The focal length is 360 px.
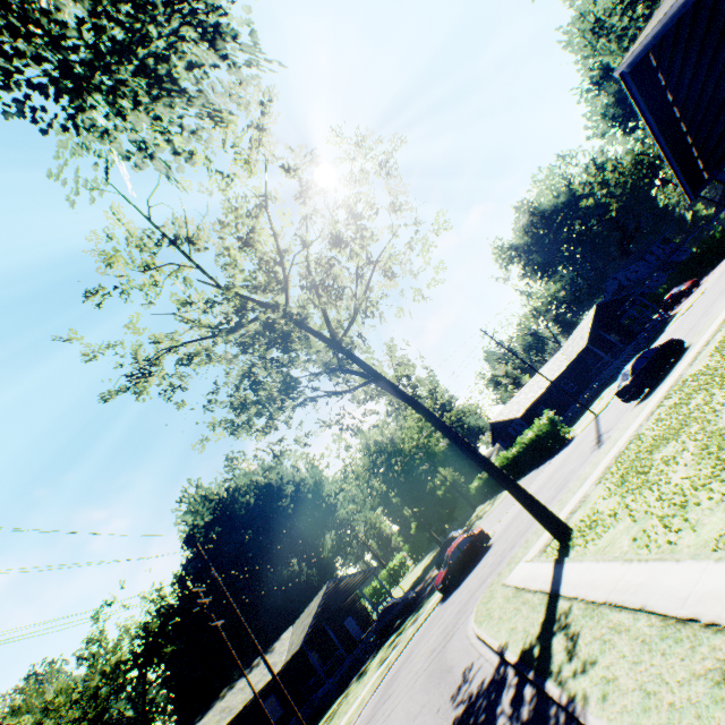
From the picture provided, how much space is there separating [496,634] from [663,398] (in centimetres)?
1296

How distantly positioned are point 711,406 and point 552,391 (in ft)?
115

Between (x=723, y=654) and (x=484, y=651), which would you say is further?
(x=484, y=651)

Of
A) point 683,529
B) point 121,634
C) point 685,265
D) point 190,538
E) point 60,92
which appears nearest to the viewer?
point 683,529

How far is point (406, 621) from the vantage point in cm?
2891

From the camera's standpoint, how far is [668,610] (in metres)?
5.98

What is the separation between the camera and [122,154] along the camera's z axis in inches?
431

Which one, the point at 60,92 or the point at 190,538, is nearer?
the point at 60,92

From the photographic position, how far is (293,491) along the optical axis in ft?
203

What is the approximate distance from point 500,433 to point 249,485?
3911 cm

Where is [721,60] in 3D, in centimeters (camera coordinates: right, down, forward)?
(619, -521, 625)

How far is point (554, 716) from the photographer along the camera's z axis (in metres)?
6.48

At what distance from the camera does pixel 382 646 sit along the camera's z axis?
28969mm

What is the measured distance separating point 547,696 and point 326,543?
51730mm

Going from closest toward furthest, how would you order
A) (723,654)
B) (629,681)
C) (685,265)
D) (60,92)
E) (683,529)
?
(723,654)
(629,681)
(683,529)
(60,92)
(685,265)

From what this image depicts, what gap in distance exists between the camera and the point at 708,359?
49.9 feet

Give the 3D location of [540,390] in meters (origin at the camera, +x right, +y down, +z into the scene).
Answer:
(21.33, 3.32, 43.34)

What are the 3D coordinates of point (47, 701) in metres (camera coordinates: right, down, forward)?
(-29.13, 31.32, 33.47)

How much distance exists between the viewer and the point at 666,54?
6836mm

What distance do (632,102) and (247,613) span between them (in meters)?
55.2

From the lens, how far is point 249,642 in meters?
41.9

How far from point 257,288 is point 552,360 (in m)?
47.3

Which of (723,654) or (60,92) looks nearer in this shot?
(723,654)
